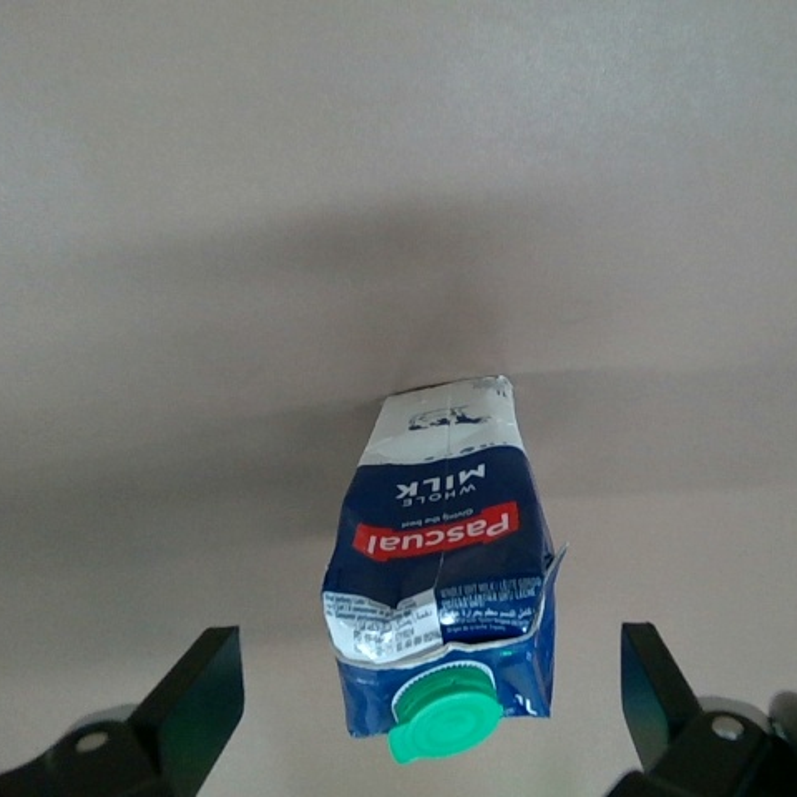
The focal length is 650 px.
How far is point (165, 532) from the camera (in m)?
0.40
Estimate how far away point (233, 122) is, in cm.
31.6
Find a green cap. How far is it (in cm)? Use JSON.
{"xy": [449, 709], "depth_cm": 18.4}
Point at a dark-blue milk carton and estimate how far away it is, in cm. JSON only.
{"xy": [439, 588], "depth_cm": 18.1}
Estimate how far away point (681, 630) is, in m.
0.43
